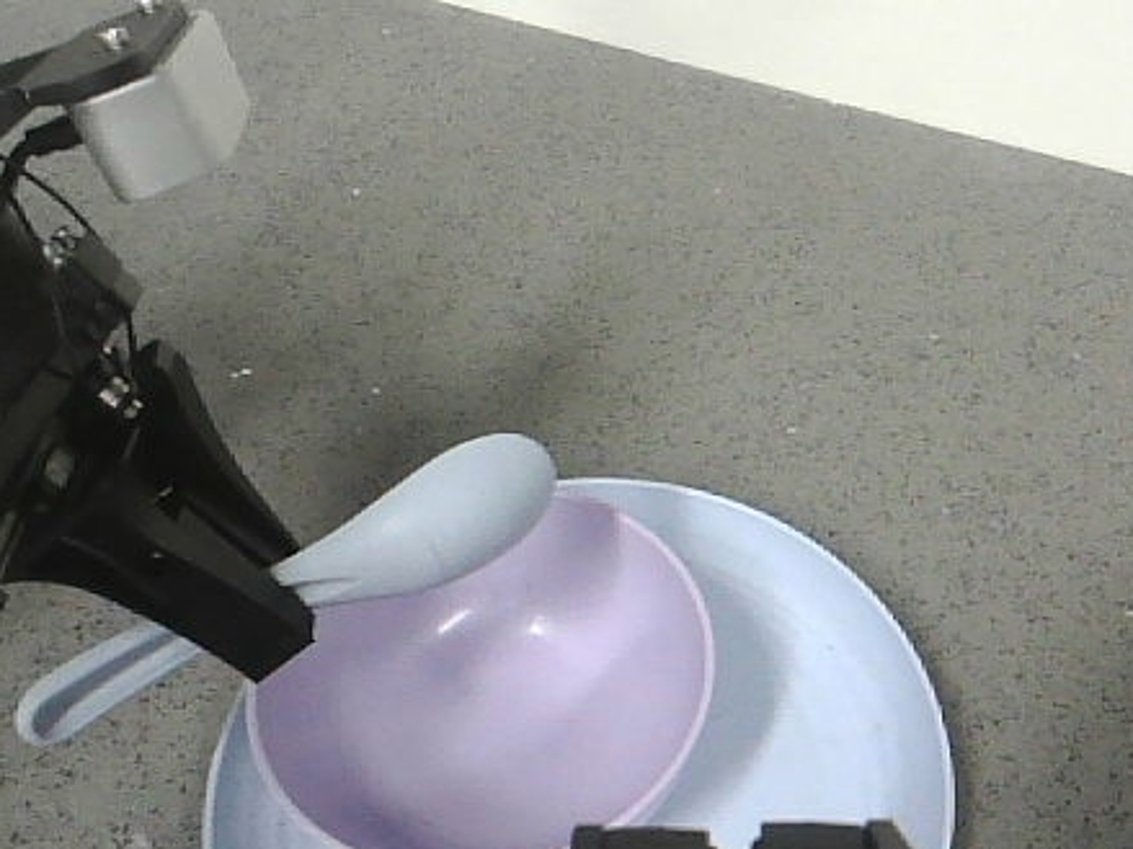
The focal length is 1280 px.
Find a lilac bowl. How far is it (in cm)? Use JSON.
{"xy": [517, 703], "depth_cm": 41.0}
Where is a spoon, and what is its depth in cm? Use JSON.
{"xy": [478, 496], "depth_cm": 34.2}
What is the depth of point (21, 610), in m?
0.44
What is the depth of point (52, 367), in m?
0.28
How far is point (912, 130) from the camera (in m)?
0.62
